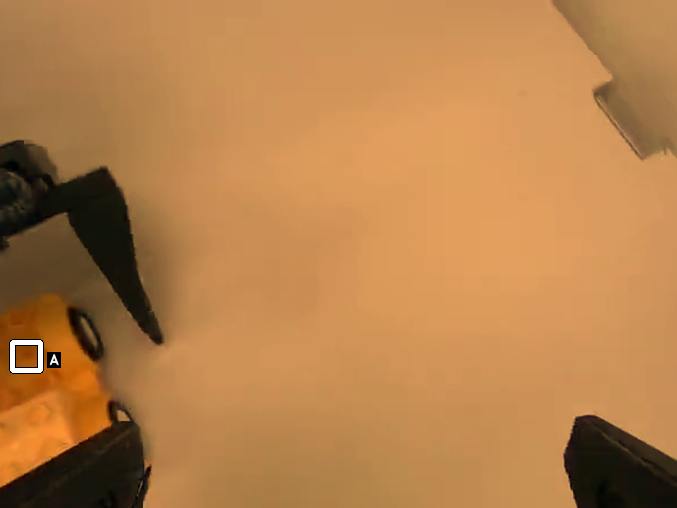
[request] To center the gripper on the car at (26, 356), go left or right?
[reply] left
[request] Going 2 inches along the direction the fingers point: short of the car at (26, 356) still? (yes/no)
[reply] yes
